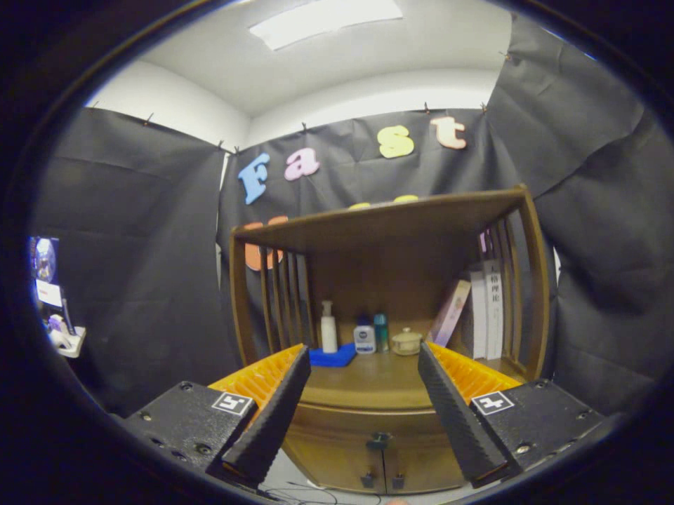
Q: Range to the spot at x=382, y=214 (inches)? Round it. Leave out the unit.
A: 14
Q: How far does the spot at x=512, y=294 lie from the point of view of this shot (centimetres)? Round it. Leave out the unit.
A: 35
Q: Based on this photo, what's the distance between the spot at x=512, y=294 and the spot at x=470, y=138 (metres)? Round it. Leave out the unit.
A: 1.10
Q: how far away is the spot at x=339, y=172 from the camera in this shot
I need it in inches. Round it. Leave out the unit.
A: 46
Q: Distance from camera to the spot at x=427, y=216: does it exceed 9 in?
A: Yep
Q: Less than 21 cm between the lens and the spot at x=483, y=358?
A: Nope
